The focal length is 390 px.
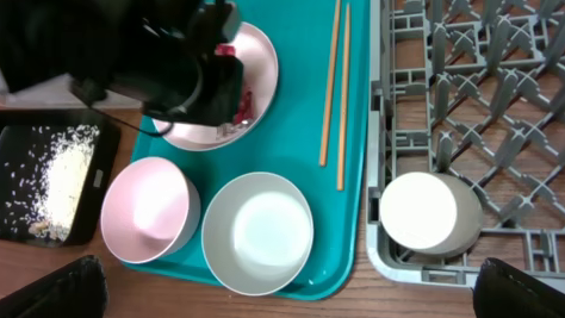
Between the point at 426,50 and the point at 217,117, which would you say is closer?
the point at 217,117

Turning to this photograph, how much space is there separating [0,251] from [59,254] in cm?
11.3

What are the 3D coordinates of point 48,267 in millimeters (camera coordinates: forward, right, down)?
(527, -313, 144)

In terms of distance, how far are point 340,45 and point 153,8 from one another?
26.1 centimetres

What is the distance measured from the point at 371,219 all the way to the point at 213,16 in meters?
0.233

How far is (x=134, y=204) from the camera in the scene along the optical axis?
483 millimetres

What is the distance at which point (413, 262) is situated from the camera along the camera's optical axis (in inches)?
13.10

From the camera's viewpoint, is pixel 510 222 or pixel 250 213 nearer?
pixel 510 222

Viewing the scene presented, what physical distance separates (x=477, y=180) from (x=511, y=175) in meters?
0.030

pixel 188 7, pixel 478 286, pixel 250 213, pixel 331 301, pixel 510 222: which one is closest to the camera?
pixel 478 286

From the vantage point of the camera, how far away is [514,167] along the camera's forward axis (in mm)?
364

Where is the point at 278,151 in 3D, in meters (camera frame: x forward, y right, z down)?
(0.456, -0.005, -0.009)

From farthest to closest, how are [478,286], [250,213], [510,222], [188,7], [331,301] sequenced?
[250,213] → [331,301] → [510,222] → [188,7] → [478,286]

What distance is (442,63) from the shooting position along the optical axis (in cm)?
38.6

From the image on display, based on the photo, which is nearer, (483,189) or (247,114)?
(483,189)

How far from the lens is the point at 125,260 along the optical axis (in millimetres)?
433

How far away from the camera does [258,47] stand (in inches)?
19.54

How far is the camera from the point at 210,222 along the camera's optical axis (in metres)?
0.412

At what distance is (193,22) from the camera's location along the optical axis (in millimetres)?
290

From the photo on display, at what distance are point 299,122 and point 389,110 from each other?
0.115 meters

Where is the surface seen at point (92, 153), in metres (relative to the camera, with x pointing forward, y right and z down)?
(0.507, -0.248, -0.008)

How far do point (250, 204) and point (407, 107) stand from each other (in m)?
0.203

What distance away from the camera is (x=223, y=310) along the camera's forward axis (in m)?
0.426
